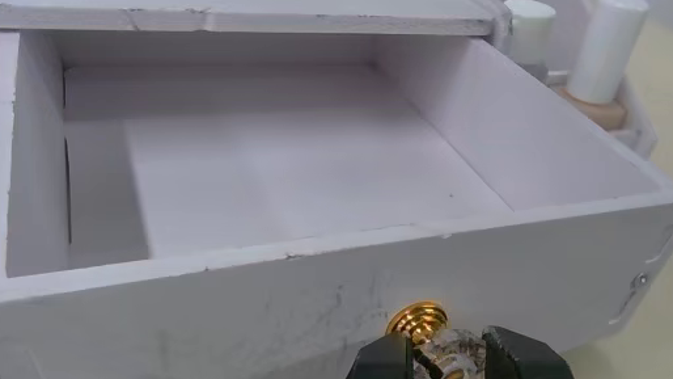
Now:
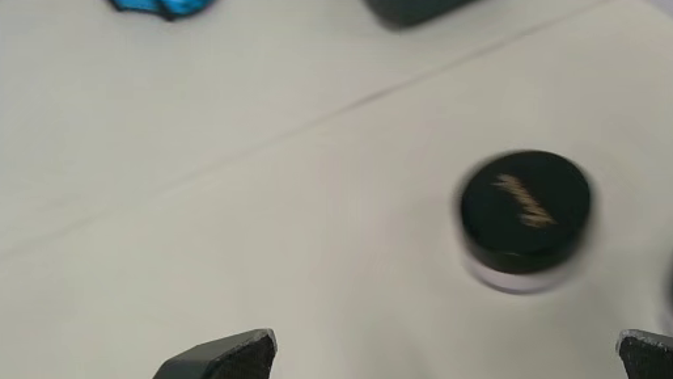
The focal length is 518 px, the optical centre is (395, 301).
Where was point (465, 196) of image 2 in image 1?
out of view
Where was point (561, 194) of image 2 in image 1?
out of view
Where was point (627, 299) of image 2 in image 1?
out of view
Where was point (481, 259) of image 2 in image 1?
out of view
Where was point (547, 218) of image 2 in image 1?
out of view
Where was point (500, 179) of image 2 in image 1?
out of view
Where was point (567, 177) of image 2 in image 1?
out of view
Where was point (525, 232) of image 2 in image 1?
out of view
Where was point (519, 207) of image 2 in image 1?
out of view
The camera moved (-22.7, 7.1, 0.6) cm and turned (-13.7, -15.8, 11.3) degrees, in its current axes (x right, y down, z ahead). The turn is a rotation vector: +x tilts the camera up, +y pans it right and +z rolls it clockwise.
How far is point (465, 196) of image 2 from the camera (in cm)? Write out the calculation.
Match in image 1: out of view, so can't triangulate
Estimated depth ≈ 19.6 cm
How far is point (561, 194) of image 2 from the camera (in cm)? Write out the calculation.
Match in image 1: out of view, so can't triangulate
Estimated depth ≈ 18.9 cm
